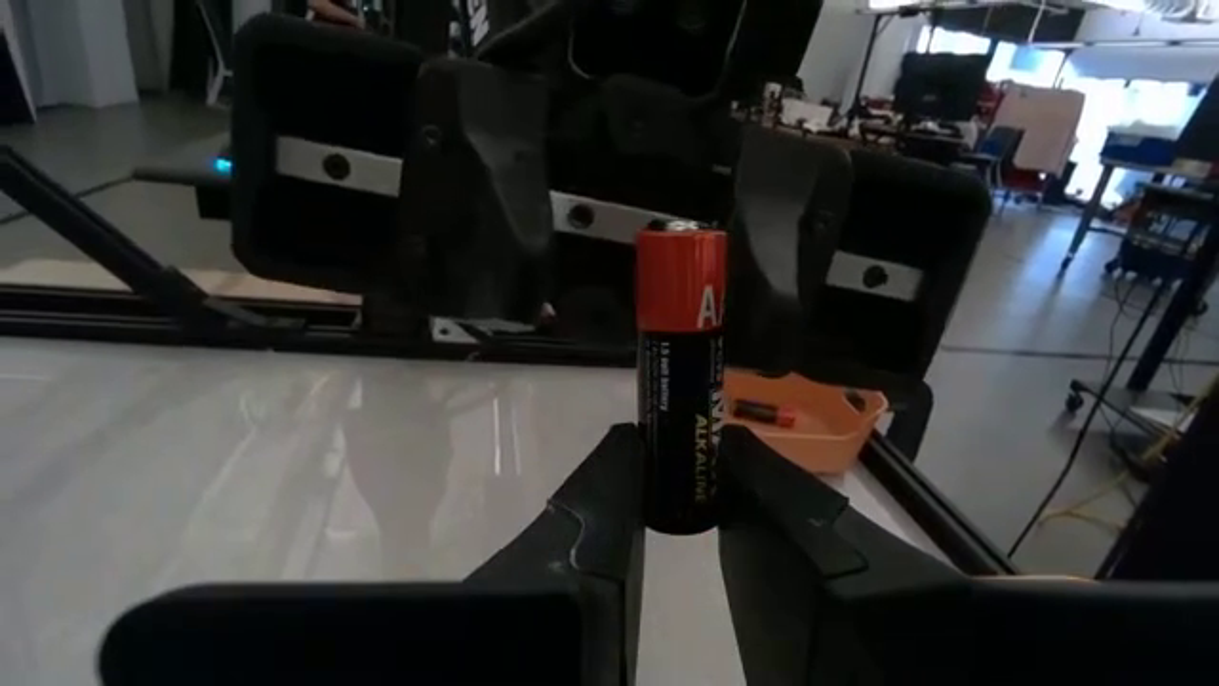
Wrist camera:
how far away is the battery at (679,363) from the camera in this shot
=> around 9.5 cm
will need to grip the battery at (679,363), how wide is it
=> around 1.3 cm
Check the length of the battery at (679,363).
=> around 4.8 cm
